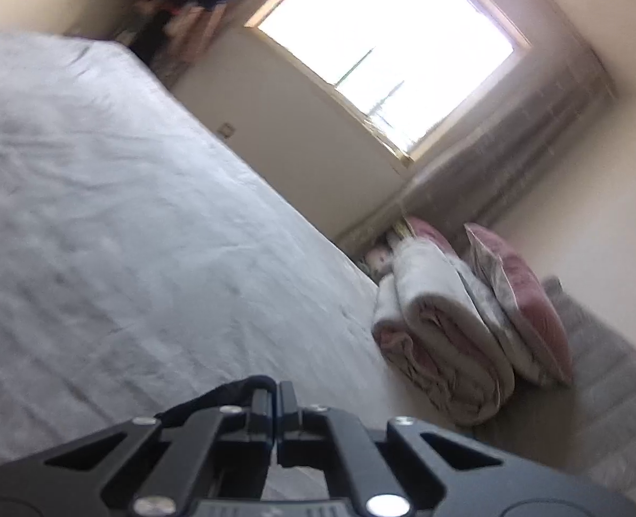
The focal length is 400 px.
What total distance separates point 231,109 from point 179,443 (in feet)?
8.193

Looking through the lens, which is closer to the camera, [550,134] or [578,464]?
[578,464]

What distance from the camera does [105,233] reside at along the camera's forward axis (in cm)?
53.9

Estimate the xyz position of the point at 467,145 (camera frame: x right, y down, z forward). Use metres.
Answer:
(0.895, -0.681, 2.196)

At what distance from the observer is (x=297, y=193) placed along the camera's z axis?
248.5 centimetres

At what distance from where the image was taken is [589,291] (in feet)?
4.555

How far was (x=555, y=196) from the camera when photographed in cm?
205.6

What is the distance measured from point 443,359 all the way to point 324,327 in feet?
1.460

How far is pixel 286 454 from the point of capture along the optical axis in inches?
3.76

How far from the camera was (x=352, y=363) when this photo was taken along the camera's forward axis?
32.96 inches

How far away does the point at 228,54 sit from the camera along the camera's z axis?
2.209 meters

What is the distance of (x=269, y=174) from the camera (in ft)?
8.046

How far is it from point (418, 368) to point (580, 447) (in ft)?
1.843

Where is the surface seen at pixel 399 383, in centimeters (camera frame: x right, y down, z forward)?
(20.7, 30.4, 94.4)

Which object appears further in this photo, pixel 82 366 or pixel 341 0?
pixel 341 0

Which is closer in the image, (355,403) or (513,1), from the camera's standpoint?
(355,403)

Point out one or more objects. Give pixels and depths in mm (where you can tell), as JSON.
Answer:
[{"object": "quilted grey headboard", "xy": [622, 400]}, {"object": "pink pillow", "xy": [521, 309], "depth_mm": 1048}]

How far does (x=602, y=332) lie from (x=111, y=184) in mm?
1519
